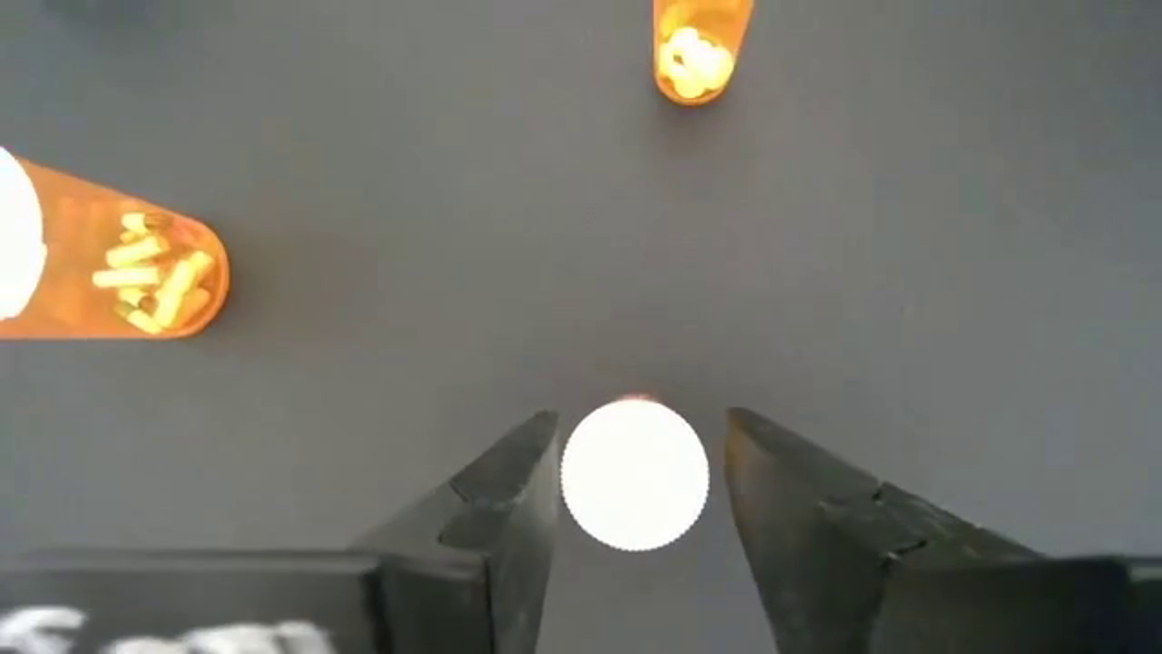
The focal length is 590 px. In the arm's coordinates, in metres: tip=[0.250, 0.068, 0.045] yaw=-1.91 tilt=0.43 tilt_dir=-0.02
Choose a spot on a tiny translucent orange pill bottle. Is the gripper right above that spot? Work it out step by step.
Tiny translucent orange pill bottle: at (634, 475)
Going straight down, the gripper lands at: (641, 427)
Offset right in the picture ≈ -0.001 m
Offset up in the picture ≈ -0.009 m
Picture right, in the arm's axes = (cos(yaw), sin(yaw)) = (cos(-1.91), sin(-1.91)) = (-0.333, -0.943)
Picture up, in the arm's axes = (-sin(yaw), cos(yaw)) = (0.943, -0.333)
Move = offset right · picture right + offset up · picture up = -0.001 · (-0.333, -0.943) + (-0.009) · (0.943, -0.333) = (-0.008, 0.004) m
Goal = tip + move = (0.250, 0.068) + (-0.008, 0.004) = (0.242, 0.072) m
Length of the move = √((-0.008)² + 0.004²) = 0.009 m
Lined up (within 0.02 m)? 0.009 < 0.02, so yes
